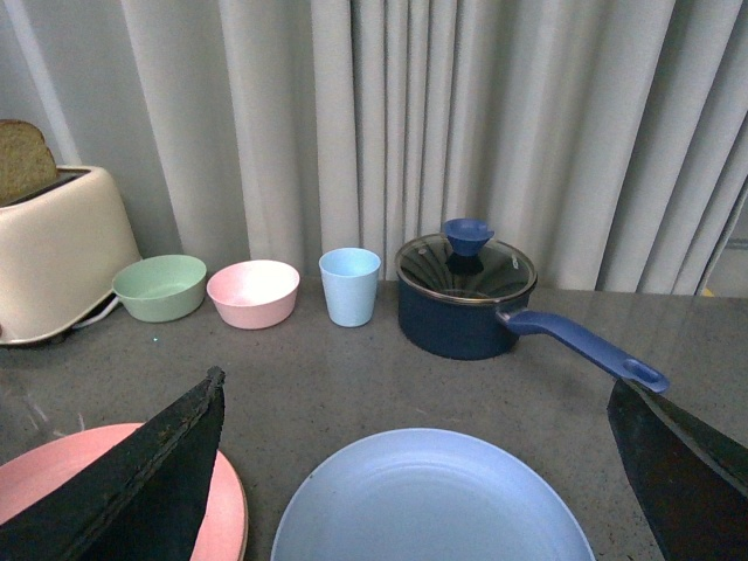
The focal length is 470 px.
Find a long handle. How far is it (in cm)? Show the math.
Pixel: (528, 321)
Opposite edges: (511, 313), (669, 381)
Apparent size = sqrt((669 - 511)^2 + (381 - 313)^2) = 172 px
Actual size: about 16.2 cm
Distance from the camera = focal length * actual size / apparent size = 470 * 16.2 / 172 = 44.3 cm
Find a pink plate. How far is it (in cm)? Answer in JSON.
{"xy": [37, 472], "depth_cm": 37.6}
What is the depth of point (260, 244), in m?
0.691
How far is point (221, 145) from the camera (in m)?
0.655
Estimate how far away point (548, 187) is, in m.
0.639
